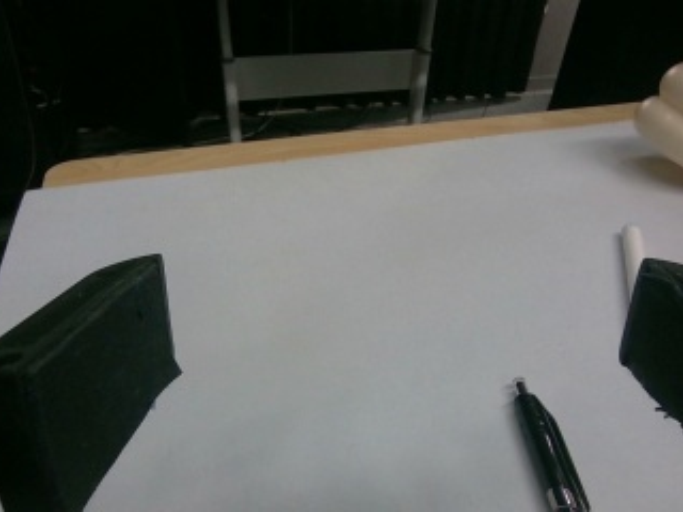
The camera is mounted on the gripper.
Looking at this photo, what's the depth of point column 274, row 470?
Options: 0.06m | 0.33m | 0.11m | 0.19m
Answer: 0.19m
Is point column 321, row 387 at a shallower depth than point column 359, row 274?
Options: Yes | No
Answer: Yes
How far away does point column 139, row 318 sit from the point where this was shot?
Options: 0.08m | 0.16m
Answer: 0.08m
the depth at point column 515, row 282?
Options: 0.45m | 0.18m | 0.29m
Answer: 0.29m
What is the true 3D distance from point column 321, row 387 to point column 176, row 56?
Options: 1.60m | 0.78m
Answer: 1.60m
